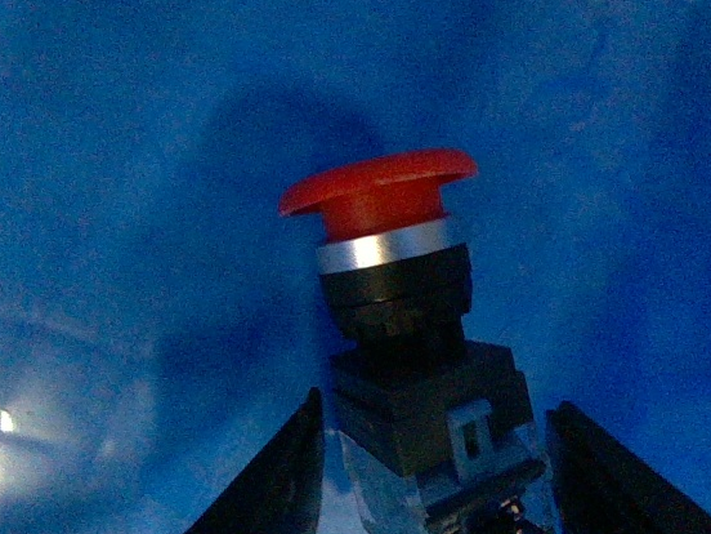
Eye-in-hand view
Question: What is the lateral distance, with direction, from the gripper tips to the red button at (x=380, y=195)? Use cm.
Answer: Left by 1.0 cm.

Question: Along the tool's up/down axis, how far is the red button at (x=380, y=195) from the gripper's pointing line? Use cm.
Answer: Up by 4.1 cm.

Question: remaining TCP advance to the red button at (x=380, y=195)? Use cm.
Answer: 1.3 cm.

